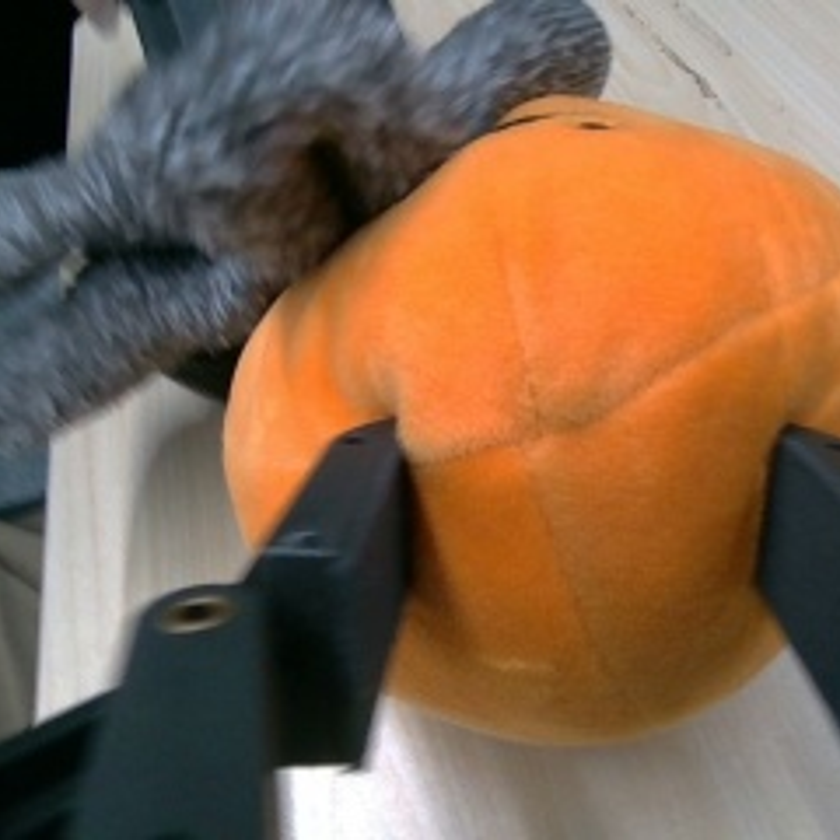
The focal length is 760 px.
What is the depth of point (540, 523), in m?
0.088
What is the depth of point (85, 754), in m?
0.062
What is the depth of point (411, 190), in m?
0.108
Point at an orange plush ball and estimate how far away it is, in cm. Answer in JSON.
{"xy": [617, 302], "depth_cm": 8.8}
